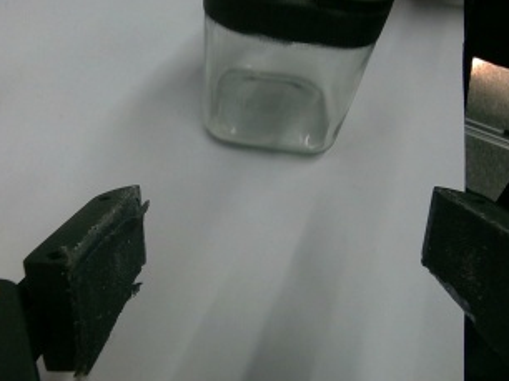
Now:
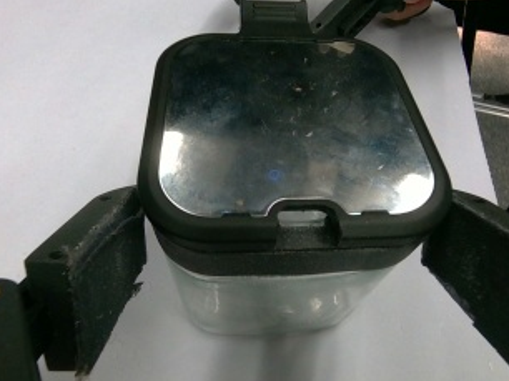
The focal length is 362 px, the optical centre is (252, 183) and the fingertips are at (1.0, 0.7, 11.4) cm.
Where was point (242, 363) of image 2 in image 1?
[242, 175]
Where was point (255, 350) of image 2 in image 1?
[254, 164]
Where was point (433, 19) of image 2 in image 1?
out of view
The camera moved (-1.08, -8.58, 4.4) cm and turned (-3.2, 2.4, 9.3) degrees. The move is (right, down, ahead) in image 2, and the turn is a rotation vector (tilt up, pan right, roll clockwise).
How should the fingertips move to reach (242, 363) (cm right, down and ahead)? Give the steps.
Match in image 1: (242, 175)
Lens distortion: small
Without the rotation = (242, 175) rotated by (3.2, -2.4, -9.3) degrees = (224, 158)
Parallax in y = 158 - 363 = -205 px
Pixels from centre = 158 - 183 = -25 px
Depth = (focal length * move down - pixels from centre * move ahead) / parallax = (362 * (-8.58) - (-25) * 4.4) / (-205) = (-3105.96 - (-110)) / (-205) = -2995.96 / (-205) = 14.6 cm
Right of the camera = (x - centre x) * depth / focal length = (242 - 252) * 14.6 / 362 = -0.4 cm
Down from the camera = (y - centre y) * depth / focal length = (363 - 183) * 14.6 / 362 = 7.3 cm
Offset = (right, down, depth) - fingertips = (-0.4, 7.3, 14.6) - (1.0, 0.7, 11.4) = (-1.4, 6.6, 3.2) cm
Between the fingers? no
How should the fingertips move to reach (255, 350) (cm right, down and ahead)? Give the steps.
Match in image 1: (254, 164)
Lens distortion: small
Without the rotation = (254, 164) rotated by (3.2, -2.4, -9.3) degrees = (234, 145)
Parallax in y = 145 - 350 = -205 px
Pixels from centre = 145 - 183 = -38 px
Depth = (focal length * move down - pixels from centre * move ahead) / parallax = (362 * (-8.58) - (-38) * 4.4) / (-205) = (-3105.96 - (-167.2)) / (-205) = -2938.76 / (-205) = 14.3 cm
Right of the camera = (x - centre x) * depth / focal length = (255 - 252) * 14.3 / 362 = 0.1 cm
Down from the camera = (y - centre y) * depth / focal length = (350 - 183) * 14.3 / 362 = 6.6 cm
Offset = (right, down, depth) - fingertips = (0.1, 6.6, 14.3) - (1.0, 0.7, 11.4) = (-0.9, 5.9, 2.9) cm
Between the fingers? no
